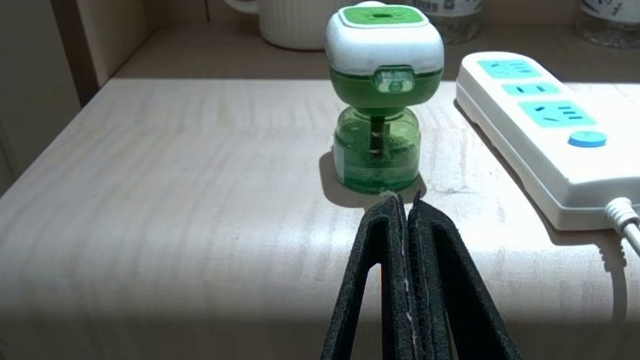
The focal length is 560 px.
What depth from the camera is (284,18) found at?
0.475 m

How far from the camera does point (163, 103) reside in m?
0.391

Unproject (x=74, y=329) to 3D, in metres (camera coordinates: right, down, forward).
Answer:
(-0.115, 0.071, 0.269)

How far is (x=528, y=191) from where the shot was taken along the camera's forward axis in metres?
0.281

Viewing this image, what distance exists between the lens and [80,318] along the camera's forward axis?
0.265 m

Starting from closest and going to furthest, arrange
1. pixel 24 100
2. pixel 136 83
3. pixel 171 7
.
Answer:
pixel 136 83 < pixel 171 7 < pixel 24 100

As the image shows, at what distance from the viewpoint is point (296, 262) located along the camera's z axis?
0.836 ft

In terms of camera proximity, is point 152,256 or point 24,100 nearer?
point 152,256

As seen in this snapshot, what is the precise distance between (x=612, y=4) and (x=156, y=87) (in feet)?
1.204

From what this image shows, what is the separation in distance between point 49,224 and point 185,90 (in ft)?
0.532

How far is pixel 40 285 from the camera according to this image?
0.266 meters

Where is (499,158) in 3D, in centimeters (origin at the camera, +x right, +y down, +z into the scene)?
(10.2, -1.2, 31.8)

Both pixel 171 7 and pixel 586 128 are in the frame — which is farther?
pixel 171 7

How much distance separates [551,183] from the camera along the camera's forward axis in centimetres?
25.9

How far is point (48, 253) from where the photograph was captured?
26.9 cm

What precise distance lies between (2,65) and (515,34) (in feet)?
1.759

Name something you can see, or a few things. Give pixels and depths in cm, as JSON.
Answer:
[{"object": "side table", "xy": [147, 203], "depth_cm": 28.8}, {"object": "power strip", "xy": [555, 133], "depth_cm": 27.9}]

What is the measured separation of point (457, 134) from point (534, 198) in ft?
0.272
